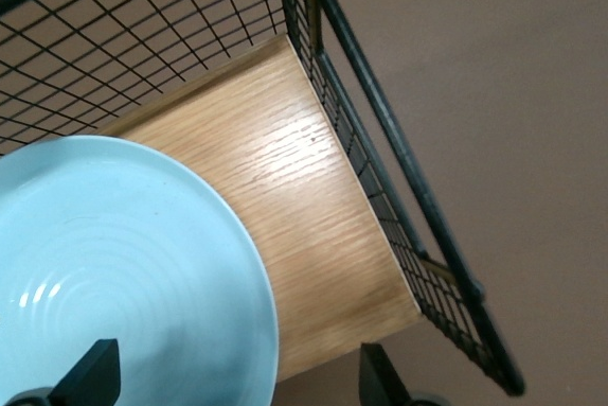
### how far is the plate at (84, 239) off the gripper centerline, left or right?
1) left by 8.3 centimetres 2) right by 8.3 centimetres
1) left by 8.3 centimetres

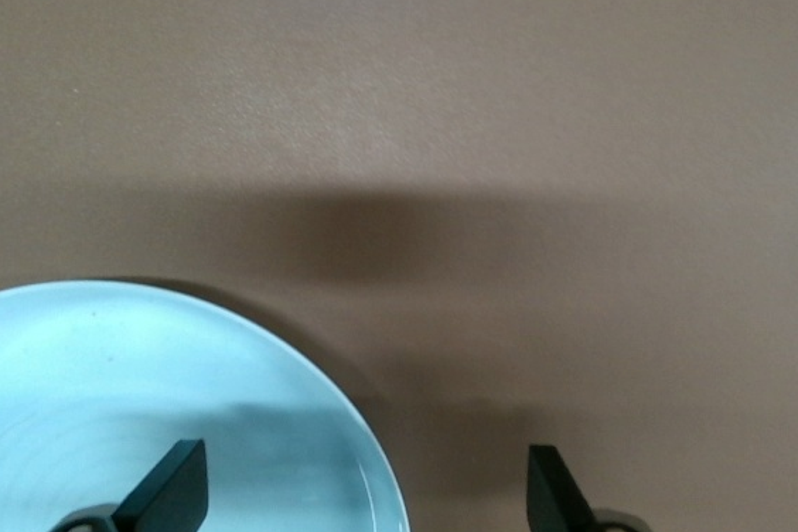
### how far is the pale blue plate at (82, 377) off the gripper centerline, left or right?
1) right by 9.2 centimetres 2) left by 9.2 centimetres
2) left by 9.2 centimetres

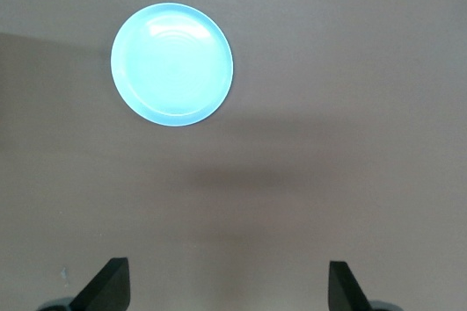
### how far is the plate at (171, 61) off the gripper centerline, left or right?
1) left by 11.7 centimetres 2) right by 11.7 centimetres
1) left by 11.7 centimetres

